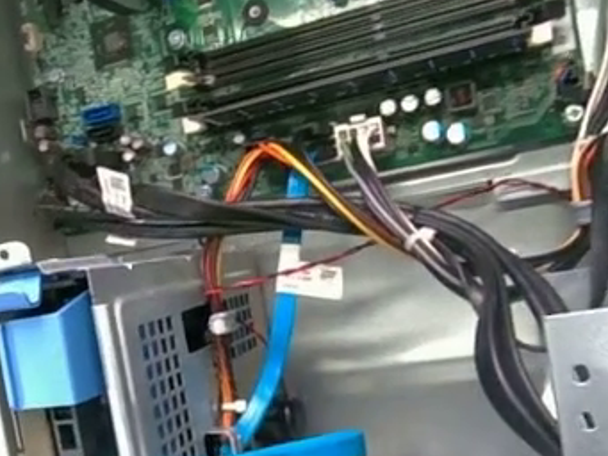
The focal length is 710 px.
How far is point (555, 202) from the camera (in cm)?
28.3
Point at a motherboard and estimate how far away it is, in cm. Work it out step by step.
Position in the image: (220, 6)
Endpoints: (24, 28), (573, 28)
Apparent size = 573 - 24 = 549 px
Real size ~ 24.7 cm
Distance from the camera = focal length * real size / apparent size = 710 * 24.7 / 549 = 31.9 cm
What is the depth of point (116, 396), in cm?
20.4
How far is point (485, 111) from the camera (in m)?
0.280
